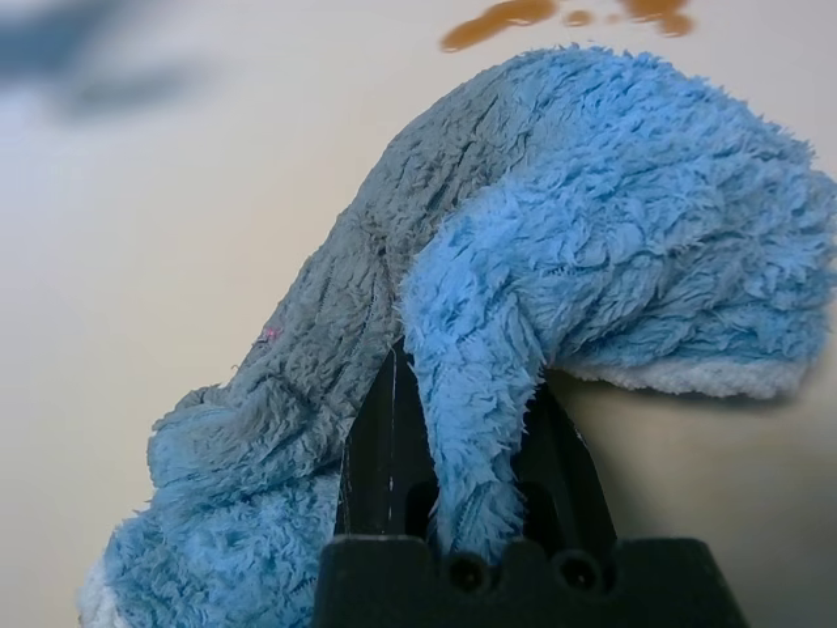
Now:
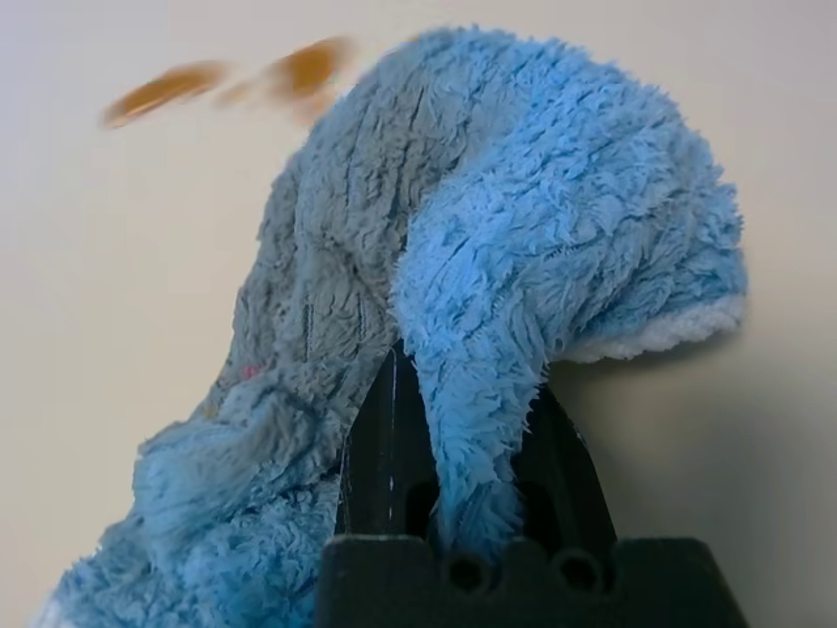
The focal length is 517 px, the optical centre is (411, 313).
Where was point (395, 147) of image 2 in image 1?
moved
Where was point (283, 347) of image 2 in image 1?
moved
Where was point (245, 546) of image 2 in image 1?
moved
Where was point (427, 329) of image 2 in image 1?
moved
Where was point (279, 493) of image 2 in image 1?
moved
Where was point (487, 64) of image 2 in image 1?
moved
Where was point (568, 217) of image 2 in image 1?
moved
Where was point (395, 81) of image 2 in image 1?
moved
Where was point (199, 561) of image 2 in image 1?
moved
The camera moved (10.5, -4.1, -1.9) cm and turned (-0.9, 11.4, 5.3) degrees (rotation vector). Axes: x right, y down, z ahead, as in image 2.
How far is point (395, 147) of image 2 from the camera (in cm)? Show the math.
In image 1: it moved, so can't triangulate
Depth: about 11.1 cm
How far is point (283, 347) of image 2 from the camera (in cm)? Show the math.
In image 1: it moved, so can't triangulate
Depth: about 11.0 cm
